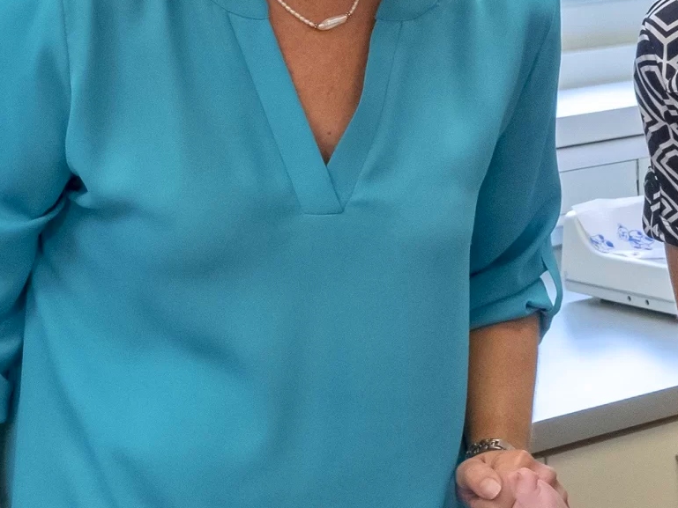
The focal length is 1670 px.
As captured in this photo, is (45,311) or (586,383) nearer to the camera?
(45,311)

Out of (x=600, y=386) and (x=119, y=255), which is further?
(x=600, y=386)

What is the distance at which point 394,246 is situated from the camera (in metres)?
1.27

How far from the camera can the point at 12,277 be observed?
1264mm

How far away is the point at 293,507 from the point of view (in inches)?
50.1

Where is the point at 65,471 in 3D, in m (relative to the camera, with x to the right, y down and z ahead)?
(-0.21, 0.17, 1.31)

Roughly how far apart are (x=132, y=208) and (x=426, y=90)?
0.25 meters

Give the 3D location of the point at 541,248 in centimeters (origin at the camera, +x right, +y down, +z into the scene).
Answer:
(18, 0, 147)

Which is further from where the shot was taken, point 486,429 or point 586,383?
point 586,383

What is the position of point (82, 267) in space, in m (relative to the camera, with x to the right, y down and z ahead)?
(-0.19, 0.01, 1.27)

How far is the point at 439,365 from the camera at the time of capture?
4.30 ft

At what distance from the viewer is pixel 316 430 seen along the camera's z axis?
1269 mm

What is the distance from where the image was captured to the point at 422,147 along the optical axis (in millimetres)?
1286

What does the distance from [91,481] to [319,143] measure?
0.31 meters

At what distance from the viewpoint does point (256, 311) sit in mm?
1235

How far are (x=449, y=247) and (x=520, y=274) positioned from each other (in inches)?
7.1

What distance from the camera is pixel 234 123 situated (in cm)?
125

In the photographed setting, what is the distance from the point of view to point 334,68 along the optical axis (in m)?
1.31

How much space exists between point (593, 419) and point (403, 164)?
0.81 meters

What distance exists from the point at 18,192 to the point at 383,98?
28 centimetres

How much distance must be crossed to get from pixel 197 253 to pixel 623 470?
0.98m
